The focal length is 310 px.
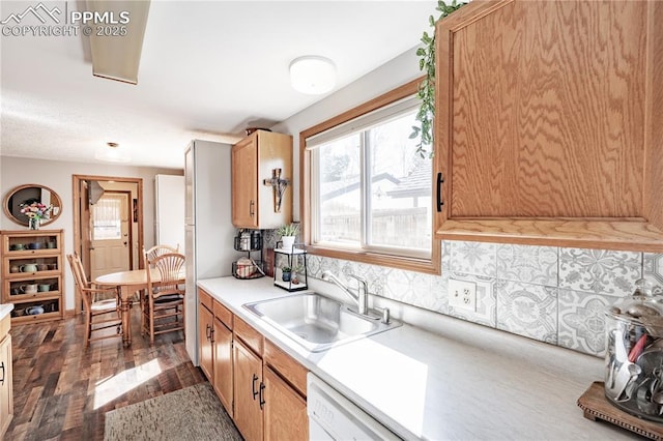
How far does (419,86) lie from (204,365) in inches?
101

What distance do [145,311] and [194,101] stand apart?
2733 mm

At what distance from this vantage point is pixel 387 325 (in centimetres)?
146

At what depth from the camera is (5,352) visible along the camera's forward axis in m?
1.90

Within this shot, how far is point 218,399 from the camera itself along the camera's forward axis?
90.7 inches

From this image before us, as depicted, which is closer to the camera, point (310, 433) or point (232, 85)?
point (310, 433)

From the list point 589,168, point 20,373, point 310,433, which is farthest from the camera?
point 20,373

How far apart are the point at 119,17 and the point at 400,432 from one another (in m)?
1.75

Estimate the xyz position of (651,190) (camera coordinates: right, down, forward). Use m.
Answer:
(0.63, -0.06, 0.62)

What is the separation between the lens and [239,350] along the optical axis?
1.77 meters

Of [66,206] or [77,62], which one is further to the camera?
[66,206]

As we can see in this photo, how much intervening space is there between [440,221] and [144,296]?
3.84 m

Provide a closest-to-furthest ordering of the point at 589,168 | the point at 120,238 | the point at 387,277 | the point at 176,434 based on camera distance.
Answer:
the point at 589,168, the point at 387,277, the point at 176,434, the point at 120,238

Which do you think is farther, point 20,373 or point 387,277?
point 20,373

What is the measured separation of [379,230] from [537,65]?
3.93 feet

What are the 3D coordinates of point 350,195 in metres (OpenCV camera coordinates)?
(0.13, -0.17, 2.10)

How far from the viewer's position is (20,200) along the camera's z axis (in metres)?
4.18

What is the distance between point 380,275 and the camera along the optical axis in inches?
66.2

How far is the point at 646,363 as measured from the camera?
725 mm

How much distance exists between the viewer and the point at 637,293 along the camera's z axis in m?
0.79

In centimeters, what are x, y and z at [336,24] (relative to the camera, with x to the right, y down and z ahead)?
(2, -87, 137)

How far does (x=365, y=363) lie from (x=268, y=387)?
2.00 feet

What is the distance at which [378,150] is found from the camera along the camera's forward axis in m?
1.87
